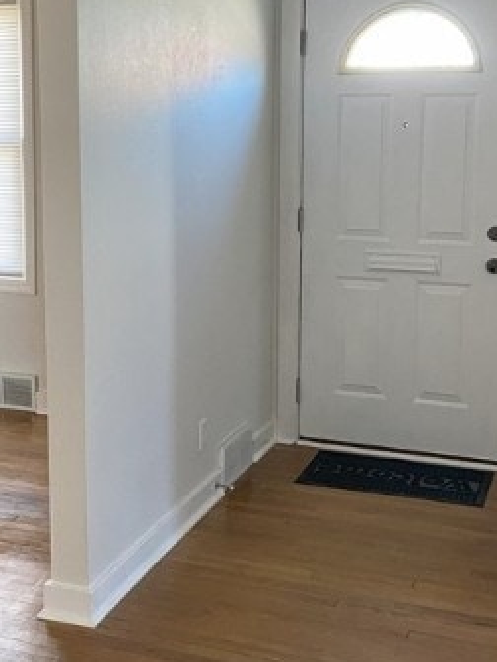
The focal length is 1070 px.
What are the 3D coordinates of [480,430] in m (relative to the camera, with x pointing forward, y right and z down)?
(4.74, 0.98, 0.42)

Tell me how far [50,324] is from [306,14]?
212 cm

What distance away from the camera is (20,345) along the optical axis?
17.9 feet

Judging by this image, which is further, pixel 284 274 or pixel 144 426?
pixel 284 274

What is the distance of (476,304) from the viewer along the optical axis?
4635 mm

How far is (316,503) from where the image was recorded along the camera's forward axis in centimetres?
435

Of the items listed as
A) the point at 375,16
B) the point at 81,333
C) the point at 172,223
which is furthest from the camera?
the point at 375,16

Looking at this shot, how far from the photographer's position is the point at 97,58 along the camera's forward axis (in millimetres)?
3139

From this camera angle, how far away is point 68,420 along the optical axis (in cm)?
328

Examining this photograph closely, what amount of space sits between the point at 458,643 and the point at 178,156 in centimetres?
181

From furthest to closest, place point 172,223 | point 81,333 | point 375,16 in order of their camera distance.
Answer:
1. point 375,16
2. point 172,223
3. point 81,333

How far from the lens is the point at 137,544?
3684 millimetres

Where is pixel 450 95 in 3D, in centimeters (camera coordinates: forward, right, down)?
(449, 84, -99)

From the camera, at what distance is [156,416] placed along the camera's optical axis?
379cm

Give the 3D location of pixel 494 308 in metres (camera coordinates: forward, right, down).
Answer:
(4.61, 1.02, -0.10)

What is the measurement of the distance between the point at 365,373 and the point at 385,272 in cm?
46

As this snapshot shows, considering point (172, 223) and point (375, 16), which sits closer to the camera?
point (172, 223)

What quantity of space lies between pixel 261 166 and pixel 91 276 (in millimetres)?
1634

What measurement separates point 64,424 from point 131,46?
1.21 meters

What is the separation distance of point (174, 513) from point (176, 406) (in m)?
0.39

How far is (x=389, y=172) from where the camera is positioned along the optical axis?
4644 millimetres

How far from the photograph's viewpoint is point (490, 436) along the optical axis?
474 cm

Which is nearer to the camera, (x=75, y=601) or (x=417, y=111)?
(x=75, y=601)
